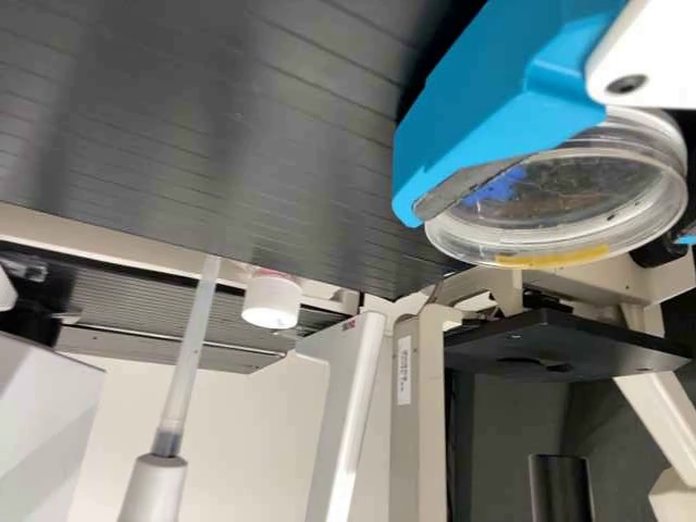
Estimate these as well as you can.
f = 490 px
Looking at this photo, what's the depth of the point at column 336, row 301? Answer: 16.3 inches.
